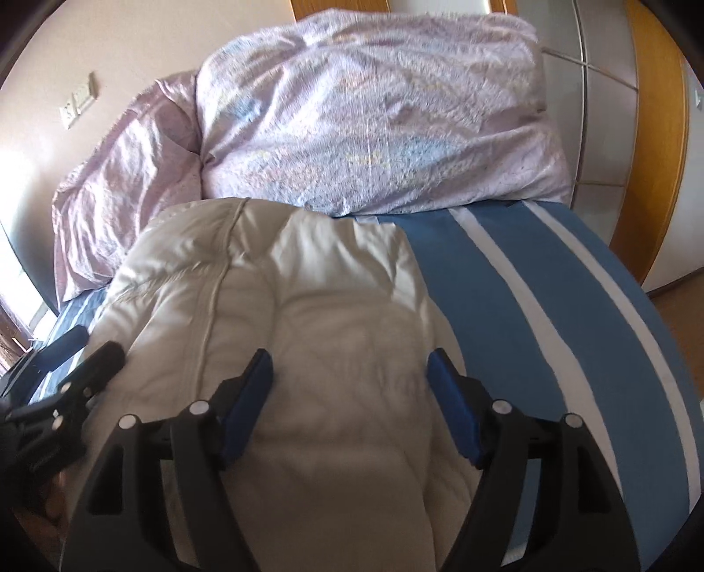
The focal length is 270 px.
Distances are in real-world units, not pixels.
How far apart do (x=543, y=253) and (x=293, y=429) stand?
31.3 centimetres

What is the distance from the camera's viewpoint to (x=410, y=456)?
0.087m

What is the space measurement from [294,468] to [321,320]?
0.232 ft

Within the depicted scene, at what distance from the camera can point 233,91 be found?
0.907ft

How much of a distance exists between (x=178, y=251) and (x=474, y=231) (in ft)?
1.031

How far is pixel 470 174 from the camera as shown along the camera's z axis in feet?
1.020

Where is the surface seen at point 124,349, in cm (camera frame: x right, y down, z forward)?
(-14.0, 3.8, 12.0)

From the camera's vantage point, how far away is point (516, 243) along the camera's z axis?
10.93 inches

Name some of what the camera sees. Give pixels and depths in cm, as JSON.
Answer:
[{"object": "striped bed", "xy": [550, 308], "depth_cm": 20.4}]

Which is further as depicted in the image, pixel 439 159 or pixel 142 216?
pixel 142 216

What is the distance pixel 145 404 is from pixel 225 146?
38.9cm

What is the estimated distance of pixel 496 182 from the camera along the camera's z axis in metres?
0.319

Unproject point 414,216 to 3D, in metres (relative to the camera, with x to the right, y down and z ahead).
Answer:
(0.086, -0.096, 0.351)

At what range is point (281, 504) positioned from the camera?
0.069 metres

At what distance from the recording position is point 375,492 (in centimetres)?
7.5

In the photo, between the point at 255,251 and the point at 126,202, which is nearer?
the point at 255,251

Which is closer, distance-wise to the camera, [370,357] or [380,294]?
[370,357]

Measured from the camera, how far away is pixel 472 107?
0.264 m
